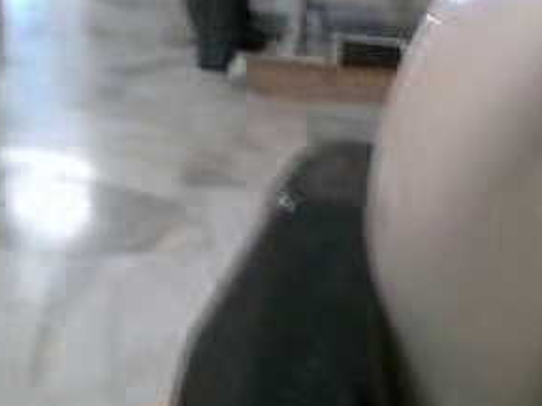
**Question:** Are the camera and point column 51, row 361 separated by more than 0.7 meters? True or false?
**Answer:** true

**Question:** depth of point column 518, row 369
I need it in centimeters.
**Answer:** 6.4 centimeters

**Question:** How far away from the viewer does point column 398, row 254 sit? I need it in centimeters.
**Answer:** 6.5 centimeters

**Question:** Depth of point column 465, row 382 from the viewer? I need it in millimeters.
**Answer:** 66 millimeters

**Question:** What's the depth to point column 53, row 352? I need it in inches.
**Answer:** 49.8 inches

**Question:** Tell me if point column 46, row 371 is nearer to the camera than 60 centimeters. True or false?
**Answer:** false

